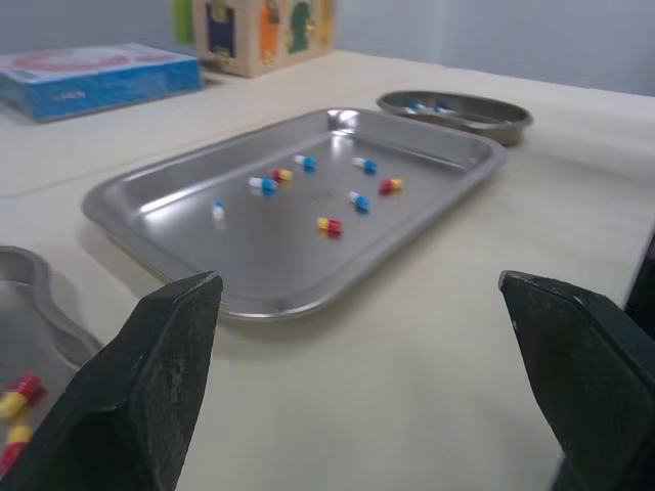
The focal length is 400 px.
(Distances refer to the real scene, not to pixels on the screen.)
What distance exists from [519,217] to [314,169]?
173mm

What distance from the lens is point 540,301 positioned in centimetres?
8.5

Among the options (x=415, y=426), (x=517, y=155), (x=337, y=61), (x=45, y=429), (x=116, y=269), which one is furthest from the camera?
(x=337, y=61)

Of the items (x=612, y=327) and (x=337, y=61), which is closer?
(x=612, y=327)

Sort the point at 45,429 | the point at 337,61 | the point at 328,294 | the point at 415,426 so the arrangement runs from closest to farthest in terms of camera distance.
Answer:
the point at 45,429 → the point at 415,426 → the point at 328,294 → the point at 337,61

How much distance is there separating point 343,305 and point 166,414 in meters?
0.151

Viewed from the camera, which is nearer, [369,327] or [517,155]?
[369,327]

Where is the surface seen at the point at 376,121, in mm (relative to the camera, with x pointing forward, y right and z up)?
(431, 48, 132)

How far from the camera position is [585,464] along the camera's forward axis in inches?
2.74

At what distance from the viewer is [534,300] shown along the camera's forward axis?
0.087 meters

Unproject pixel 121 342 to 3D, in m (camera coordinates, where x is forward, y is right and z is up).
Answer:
(0.064, -0.034, -0.016)

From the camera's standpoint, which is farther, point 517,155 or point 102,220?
point 517,155

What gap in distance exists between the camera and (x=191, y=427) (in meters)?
0.078

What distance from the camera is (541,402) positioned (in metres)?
0.084

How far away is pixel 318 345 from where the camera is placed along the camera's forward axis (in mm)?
189

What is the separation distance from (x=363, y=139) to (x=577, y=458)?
1.269ft

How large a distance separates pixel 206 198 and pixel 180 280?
0.234 metres

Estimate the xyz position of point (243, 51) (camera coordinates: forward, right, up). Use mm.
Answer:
(667, -147, 322)

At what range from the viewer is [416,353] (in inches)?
7.37

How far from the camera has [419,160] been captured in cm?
38.4

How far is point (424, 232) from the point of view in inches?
10.73

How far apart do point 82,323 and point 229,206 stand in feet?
0.441

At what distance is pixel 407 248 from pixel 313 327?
3.57 inches
